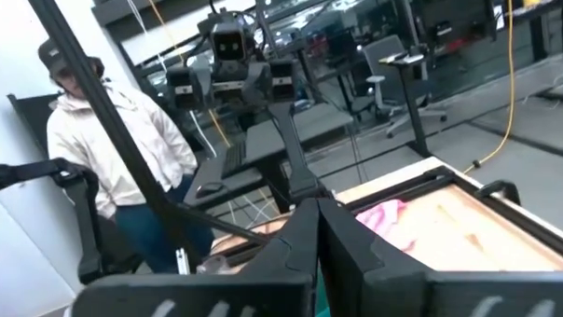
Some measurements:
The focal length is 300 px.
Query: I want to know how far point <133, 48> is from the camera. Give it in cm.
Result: It's roughly 368.3 cm from the lens.
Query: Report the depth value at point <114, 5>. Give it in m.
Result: About 3.506 m.
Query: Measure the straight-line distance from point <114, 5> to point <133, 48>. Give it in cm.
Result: Around 48.2 cm, point to point.
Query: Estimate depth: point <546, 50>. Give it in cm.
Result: Estimated at 389.9 cm.
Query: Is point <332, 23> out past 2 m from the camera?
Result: Yes.
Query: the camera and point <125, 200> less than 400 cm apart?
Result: Yes.
